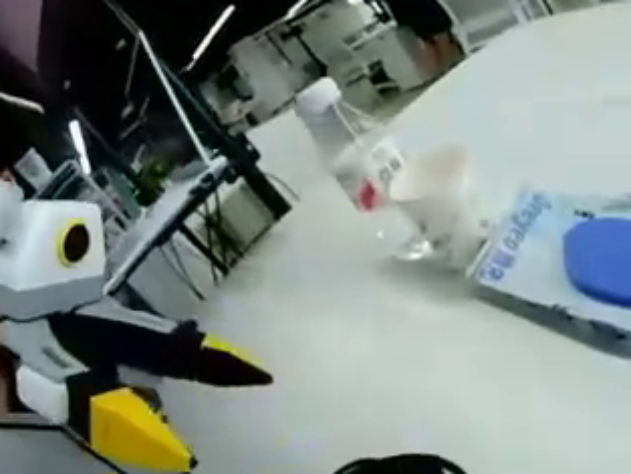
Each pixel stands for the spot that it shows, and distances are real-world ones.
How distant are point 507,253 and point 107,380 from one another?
26.3 centimetres

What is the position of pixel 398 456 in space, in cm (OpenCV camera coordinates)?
(4.6, 12.4, 21.5)

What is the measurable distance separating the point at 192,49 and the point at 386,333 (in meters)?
5.76

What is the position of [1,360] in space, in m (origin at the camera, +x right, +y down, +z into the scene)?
(-0.161, 0.051, 0.165)

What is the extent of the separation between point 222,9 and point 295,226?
18.212 feet

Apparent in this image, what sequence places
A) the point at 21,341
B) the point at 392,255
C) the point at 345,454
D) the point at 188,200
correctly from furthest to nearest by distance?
1. the point at 188,200
2. the point at 392,255
3. the point at 345,454
4. the point at 21,341

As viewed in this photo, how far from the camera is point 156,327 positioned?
0.815ft

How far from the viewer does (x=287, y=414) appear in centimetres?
31.8

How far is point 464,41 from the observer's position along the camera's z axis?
270.1cm

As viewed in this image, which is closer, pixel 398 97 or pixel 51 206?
pixel 51 206

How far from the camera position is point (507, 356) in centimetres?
23.3

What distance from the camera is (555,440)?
169mm

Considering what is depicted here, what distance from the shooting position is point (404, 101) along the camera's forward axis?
404.0 centimetres

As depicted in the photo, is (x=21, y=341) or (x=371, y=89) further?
(x=371, y=89)

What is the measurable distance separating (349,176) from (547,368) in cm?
21.1

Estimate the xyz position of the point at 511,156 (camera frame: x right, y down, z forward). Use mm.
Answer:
(207, -95, 424)

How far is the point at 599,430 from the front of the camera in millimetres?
156

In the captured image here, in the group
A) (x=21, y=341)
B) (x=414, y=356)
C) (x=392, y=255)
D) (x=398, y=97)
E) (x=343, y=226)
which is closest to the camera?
(x=21, y=341)

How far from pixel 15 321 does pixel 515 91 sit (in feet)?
2.15

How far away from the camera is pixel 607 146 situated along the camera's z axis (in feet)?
1.09

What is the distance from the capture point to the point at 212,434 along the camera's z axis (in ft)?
1.19

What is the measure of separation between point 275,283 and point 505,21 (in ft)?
9.39

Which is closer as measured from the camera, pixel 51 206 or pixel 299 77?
pixel 51 206
